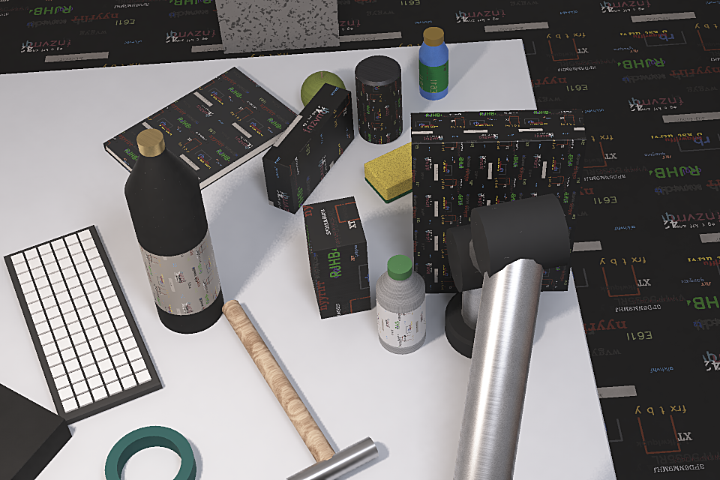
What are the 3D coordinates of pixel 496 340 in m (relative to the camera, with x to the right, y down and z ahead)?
(0.139, 0.102, 1.236)

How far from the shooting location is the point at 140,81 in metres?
1.920

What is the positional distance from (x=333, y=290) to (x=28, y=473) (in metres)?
0.431

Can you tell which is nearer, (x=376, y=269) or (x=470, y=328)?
(x=470, y=328)

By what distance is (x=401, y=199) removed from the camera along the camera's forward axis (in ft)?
5.652

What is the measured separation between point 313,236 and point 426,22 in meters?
1.712

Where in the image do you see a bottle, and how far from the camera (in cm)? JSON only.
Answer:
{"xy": [173, 237], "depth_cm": 144.1}

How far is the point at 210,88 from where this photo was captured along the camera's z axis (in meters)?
1.878

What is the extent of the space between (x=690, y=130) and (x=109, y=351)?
1.699m

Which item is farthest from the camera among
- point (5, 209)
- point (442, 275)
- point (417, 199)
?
point (5, 209)

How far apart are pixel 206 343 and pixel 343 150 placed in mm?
387

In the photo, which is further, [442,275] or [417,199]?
[442,275]

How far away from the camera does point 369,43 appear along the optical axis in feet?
10.035

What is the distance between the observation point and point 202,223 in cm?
146.8

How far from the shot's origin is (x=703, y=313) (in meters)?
2.446

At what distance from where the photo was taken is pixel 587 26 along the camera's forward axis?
3061 millimetres

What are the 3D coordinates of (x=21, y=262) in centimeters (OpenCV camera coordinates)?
(-46.3, 3.1, 165.7)

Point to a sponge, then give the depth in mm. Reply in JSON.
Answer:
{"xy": [391, 174], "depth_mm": 1710}

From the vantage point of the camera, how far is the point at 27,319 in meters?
1.592
